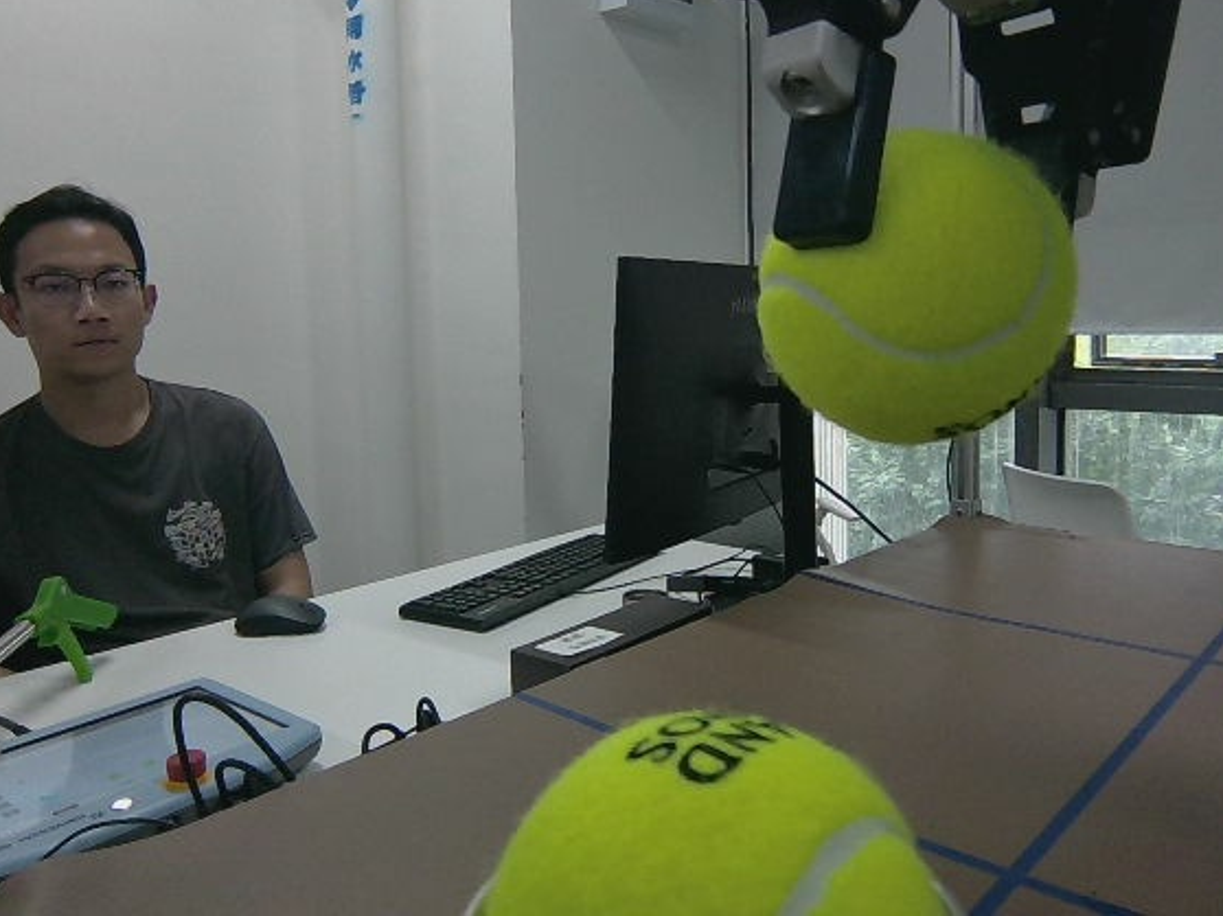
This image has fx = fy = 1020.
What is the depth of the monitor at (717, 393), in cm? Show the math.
Physical size: about 31.6 cm
Edges: (711, 532), (723, 265)
Size in the image = sqrt((723 - 711)^2 + (532 - 265)^2) = 267 px
Distance from the camera = focal length * physical size / size in the image = 1020 * 31.6 / 267 = 120.7 cm
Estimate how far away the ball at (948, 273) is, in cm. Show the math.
Physical size: about 6.7 cm
Edges: (802, 401), (1046, 188)
Size in the image = sqrt((1046 - 802)^2 + (401 - 188)^2) = 324 px
Distance from the camera = focal length * physical size / size in the image = 1020 * 6.7 / 324 = 21.1 cm
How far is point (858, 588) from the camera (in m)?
1.061
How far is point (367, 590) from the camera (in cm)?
143.5
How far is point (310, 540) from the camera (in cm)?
160.6
